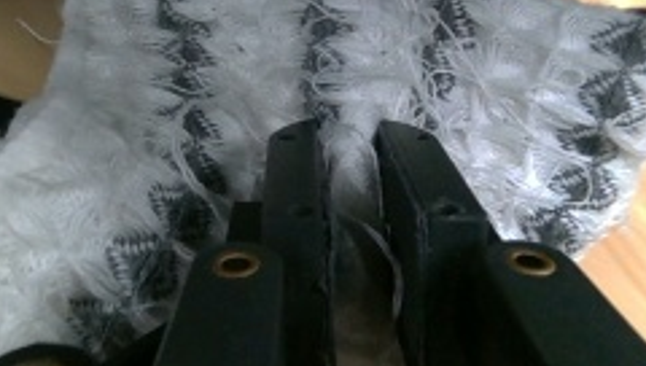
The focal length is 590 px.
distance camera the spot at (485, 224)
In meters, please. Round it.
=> 0.07 m
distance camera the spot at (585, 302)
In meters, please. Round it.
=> 0.06 m
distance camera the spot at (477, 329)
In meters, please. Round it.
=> 0.07 m
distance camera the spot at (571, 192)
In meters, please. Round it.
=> 0.10 m
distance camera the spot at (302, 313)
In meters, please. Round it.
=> 0.07 m
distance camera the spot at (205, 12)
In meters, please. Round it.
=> 0.10 m
